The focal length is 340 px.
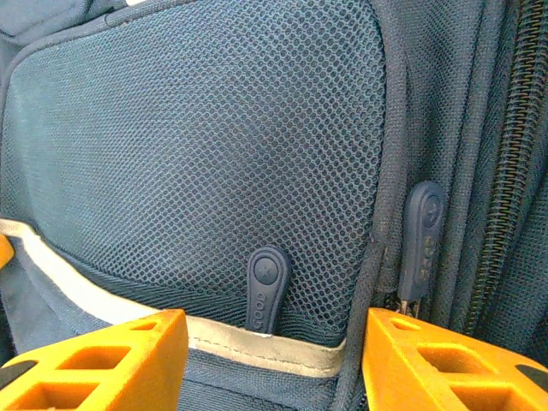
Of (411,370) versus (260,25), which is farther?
(260,25)

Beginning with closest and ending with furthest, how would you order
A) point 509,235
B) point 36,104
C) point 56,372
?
point 56,372
point 509,235
point 36,104

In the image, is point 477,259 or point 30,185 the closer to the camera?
point 477,259

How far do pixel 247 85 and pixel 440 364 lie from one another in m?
0.09

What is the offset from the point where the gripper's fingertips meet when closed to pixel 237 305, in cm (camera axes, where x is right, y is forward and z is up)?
(-1.1, 1.1, 0.2)

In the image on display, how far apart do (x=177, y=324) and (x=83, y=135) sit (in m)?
0.10

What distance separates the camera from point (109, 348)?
0.07 metres

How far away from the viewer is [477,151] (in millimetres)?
96

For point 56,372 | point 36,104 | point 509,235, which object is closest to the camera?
point 56,372

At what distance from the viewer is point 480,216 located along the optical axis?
9.6cm

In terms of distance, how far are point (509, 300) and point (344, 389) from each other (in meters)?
0.06

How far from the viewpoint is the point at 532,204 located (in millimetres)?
95

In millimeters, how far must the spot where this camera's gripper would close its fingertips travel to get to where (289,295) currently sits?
9

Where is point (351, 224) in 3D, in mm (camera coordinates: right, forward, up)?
(20, 87, -5)

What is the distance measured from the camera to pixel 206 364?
0.11 meters

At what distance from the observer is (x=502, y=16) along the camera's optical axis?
0.09m

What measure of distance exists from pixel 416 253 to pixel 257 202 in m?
0.04

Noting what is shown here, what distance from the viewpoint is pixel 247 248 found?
102mm

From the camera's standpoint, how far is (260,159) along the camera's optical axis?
0.10 meters

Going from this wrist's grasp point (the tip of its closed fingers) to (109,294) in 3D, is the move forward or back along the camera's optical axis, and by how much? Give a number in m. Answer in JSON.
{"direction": "forward", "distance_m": 0.034}

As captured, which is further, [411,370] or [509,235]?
[509,235]

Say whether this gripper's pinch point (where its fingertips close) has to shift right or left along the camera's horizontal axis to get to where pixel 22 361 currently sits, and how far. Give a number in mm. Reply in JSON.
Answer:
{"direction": "left", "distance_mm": 49}

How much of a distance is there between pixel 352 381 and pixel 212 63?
100mm

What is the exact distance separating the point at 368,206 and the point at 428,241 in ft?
0.06

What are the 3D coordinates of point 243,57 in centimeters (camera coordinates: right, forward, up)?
(-0.8, 9.8, 4.3)

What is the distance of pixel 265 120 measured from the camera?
0.10m

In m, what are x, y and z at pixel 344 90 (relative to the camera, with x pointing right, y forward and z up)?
(0.019, 0.088, 0.030)
